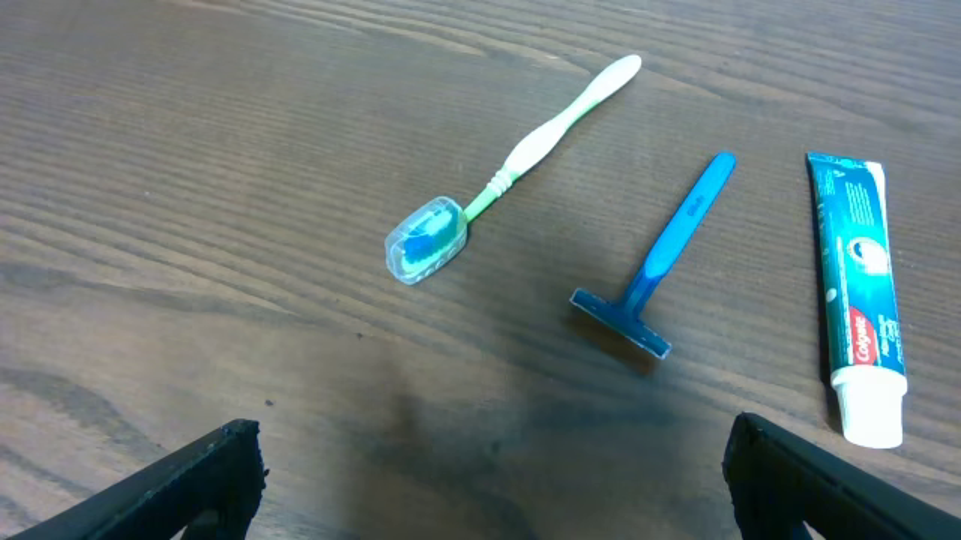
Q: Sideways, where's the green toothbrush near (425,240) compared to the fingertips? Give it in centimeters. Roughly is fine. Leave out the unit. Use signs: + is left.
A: 2
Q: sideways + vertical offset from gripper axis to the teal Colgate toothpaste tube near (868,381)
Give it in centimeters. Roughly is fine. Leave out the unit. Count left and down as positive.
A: [-14, 4]
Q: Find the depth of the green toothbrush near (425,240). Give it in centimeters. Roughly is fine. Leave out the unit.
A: 20
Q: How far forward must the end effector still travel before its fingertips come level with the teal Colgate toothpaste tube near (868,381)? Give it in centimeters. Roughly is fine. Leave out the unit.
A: 6
